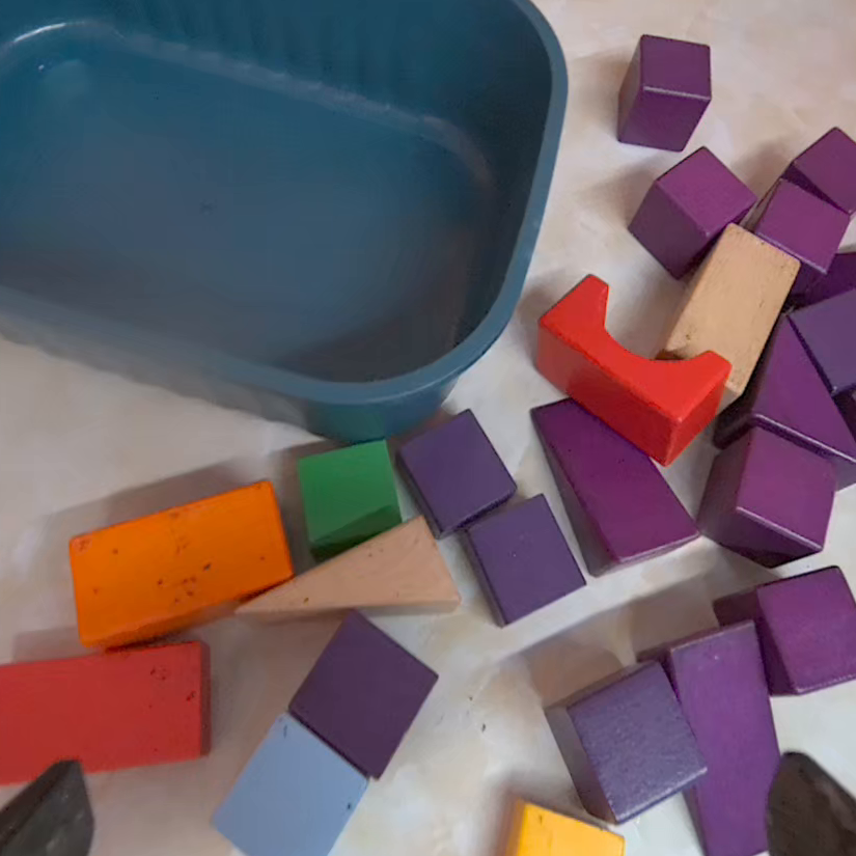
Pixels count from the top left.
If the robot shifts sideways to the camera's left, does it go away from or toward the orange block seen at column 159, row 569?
Toward
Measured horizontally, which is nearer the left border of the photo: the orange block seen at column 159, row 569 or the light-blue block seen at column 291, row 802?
The orange block
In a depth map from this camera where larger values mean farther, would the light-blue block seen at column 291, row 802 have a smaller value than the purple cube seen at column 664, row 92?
Yes
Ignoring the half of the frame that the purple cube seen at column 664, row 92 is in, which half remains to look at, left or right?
Left
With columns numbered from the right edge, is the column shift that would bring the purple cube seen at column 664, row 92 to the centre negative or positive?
Positive
